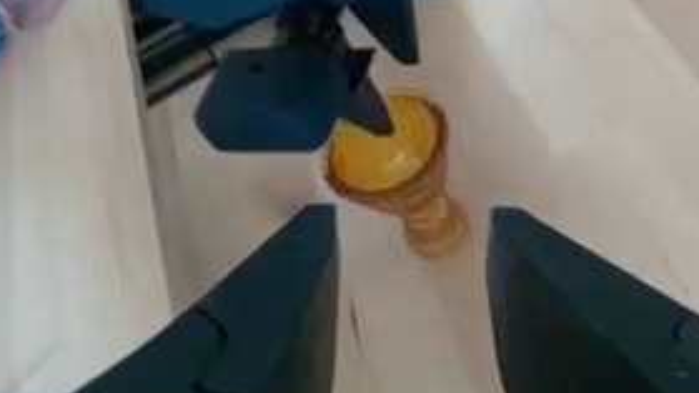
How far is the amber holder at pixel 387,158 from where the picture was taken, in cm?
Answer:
41 centimeters.
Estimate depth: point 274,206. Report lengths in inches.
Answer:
The depth is 21 inches.
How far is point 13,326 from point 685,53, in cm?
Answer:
The distance is about 39 centimeters.
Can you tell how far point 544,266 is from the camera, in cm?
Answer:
About 9 centimeters.
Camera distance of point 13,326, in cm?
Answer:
It's about 37 centimeters away.
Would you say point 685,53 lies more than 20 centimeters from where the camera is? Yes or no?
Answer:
yes
